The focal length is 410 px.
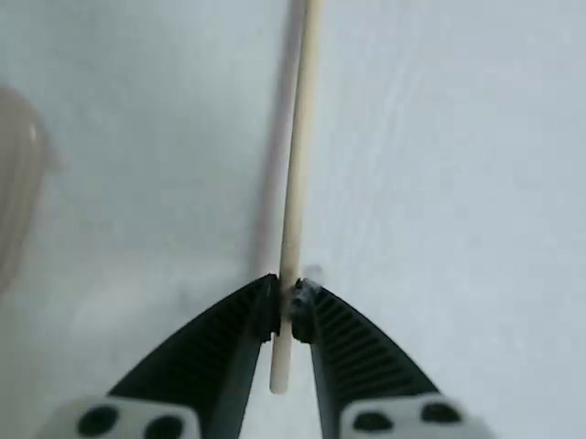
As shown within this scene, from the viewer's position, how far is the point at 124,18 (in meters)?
0.13

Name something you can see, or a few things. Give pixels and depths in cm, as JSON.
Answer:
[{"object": "chopstick", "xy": [299, 155], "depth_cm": 14.2}]

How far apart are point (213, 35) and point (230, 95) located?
0.02 m

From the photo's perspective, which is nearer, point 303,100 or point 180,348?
point 180,348

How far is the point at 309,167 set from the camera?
0.478 ft

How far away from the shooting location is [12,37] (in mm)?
127

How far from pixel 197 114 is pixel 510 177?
115 mm

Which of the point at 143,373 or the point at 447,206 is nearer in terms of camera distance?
the point at 143,373

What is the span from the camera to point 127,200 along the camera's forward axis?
0.14 metres

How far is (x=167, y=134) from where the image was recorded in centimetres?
13.7

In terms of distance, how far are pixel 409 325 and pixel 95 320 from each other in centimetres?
11.3

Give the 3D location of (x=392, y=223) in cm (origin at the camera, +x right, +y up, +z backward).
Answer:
(3.3, -0.1, -15.1)

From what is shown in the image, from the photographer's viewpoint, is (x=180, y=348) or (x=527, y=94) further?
(x=527, y=94)

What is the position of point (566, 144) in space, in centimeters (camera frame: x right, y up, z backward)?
(9.8, 2.8, -15.4)

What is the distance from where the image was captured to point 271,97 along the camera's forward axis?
0.14 meters

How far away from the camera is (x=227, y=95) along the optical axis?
13.7 cm

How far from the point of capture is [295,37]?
139mm

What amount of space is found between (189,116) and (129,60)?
25 mm
